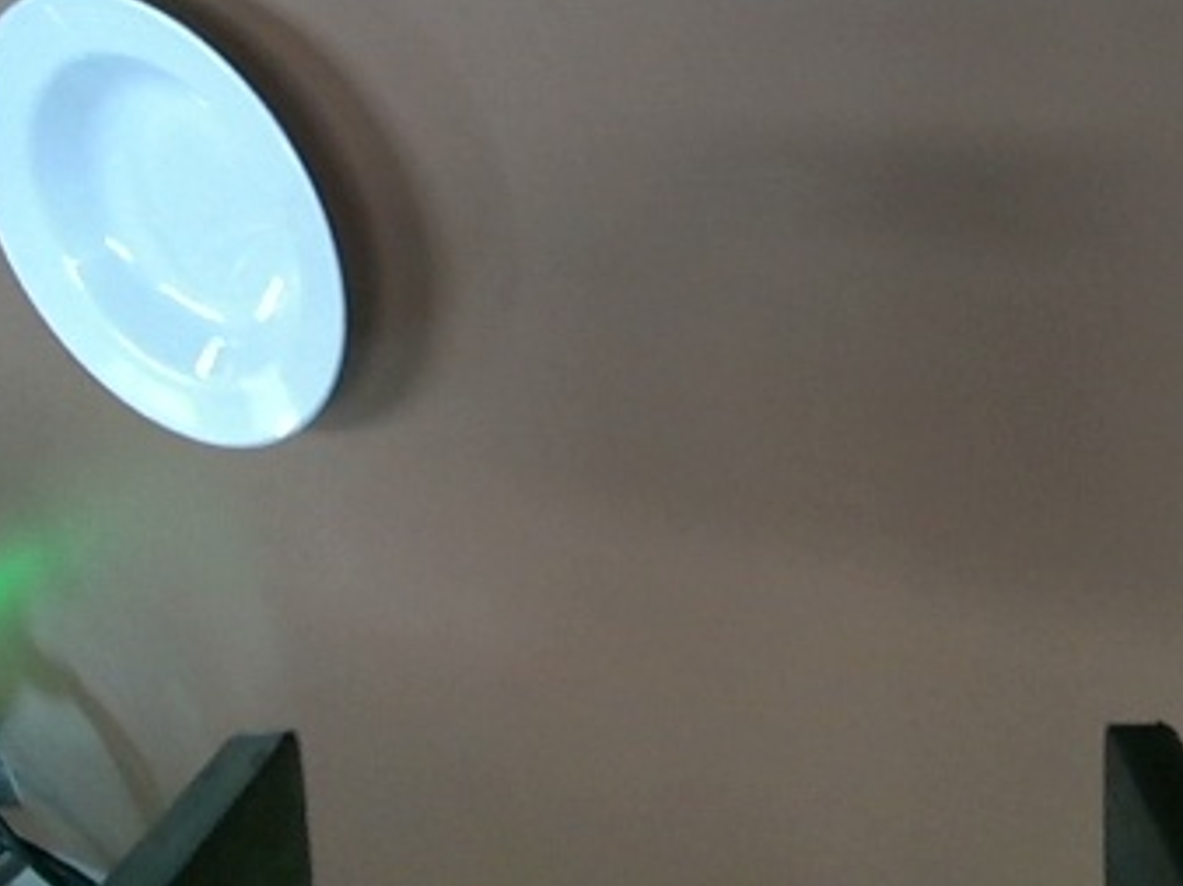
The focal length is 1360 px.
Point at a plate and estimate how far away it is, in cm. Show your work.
Pixel: (148, 194)
Edge pixels: (16, 3), (299, 429)
Apparent size = sqrt((299 - 16)^2 + (429 - 3)^2) = 511 px
Actual size: about 21.8 cm
Distance = focal length * actual size / apparent size = 1360 * 21.8 / 511 = 58.0 cm
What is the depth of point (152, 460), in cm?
73.2
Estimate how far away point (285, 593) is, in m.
0.728
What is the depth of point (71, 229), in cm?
64.2
